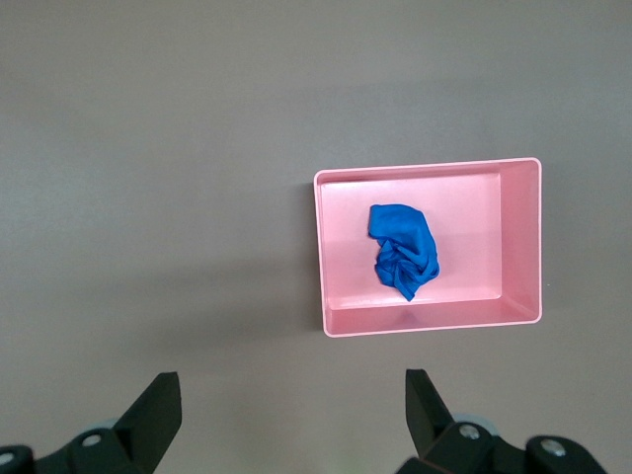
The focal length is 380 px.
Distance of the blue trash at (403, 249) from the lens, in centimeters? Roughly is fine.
About 58 cm.
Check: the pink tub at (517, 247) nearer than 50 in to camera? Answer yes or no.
Yes.
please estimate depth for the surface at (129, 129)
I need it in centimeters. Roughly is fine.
About 60 cm.
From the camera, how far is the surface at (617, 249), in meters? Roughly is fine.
About 0.62 m.
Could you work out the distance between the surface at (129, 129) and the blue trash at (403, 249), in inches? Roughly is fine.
About 18 in.
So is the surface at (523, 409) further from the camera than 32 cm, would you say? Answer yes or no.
Yes.
